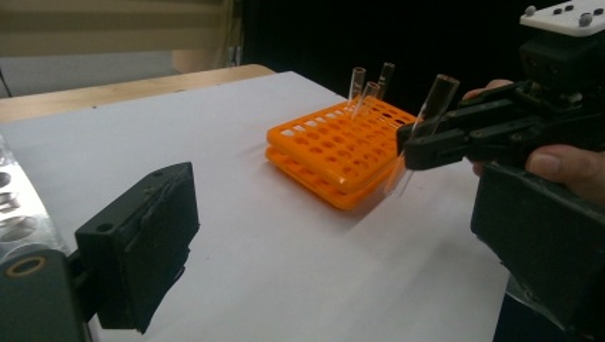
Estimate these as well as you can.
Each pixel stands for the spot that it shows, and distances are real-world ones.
**How long would a straight line from the spot at (480, 103) to the spot at (187, 133) be?**
32.8 centimeters

**Which has the larger distance to the camera, the spot at (79, 220) or the spot at (23, 74)?**
the spot at (23, 74)

**The spot at (217, 17) — depth?**
174.4 centimeters

**How far is the spot at (587, 190) from me, looking through this camera?**
20.1 centimeters

**Of the two, the spot at (187, 133) and the spot at (480, 103), which is closest to the camera?**
the spot at (480, 103)

**What's the spatial distance between the spot at (216, 297) and the spot at (587, 190)?**
26.6 centimeters

**Let me know the depth of the spot at (216, 297).**
23.2 centimeters

